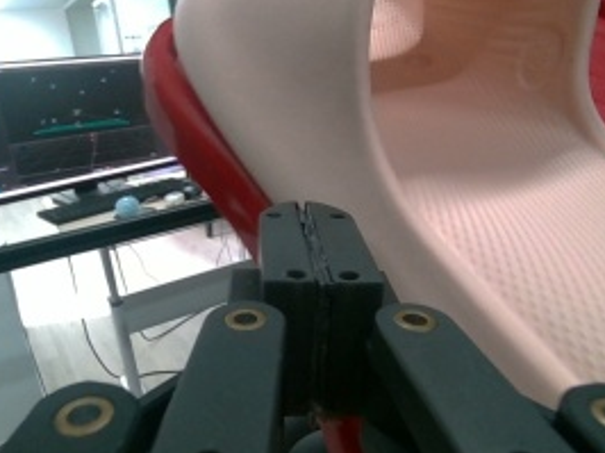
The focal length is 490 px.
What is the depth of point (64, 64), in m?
1.372
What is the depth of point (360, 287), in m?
0.084
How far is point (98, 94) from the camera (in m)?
1.452
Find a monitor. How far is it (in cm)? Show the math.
Position in the image: (57, 126)
Endpoints: (58, 61), (72, 189)
Size in the image = √((72 − 58)² + (189 − 61)²) = 129 px
Physical size ≈ 35.8 cm
Depth = focal length × physical size ÷ size in the image = 490 × 35.8 ÷ 129 = 136.0 cm
